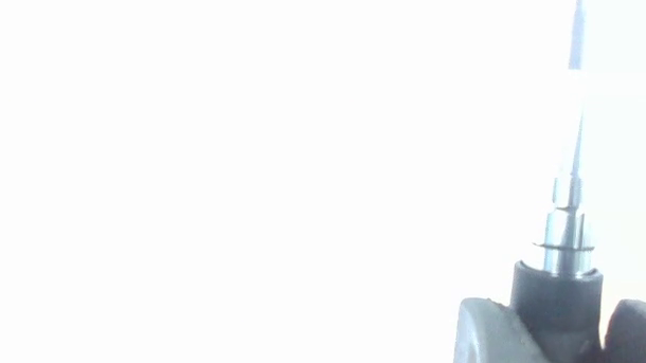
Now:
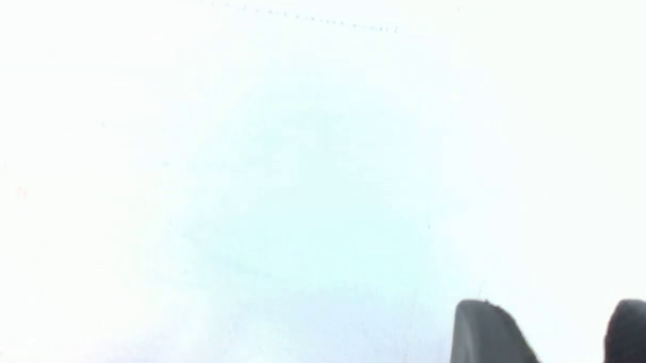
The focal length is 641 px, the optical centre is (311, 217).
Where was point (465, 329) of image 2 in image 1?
on the gripper
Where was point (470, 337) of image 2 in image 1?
on the gripper
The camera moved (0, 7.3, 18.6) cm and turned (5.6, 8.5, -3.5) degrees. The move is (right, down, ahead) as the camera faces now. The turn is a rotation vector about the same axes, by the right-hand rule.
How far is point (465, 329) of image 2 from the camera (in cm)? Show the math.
Same point in image 1: it moves with the camera, so can't triangulate
Depth by eye: about 10.9 cm
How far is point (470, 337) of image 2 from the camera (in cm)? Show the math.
Same point in image 1: it moves with the camera, so can't triangulate
Depth by eye: about 10.3 cm
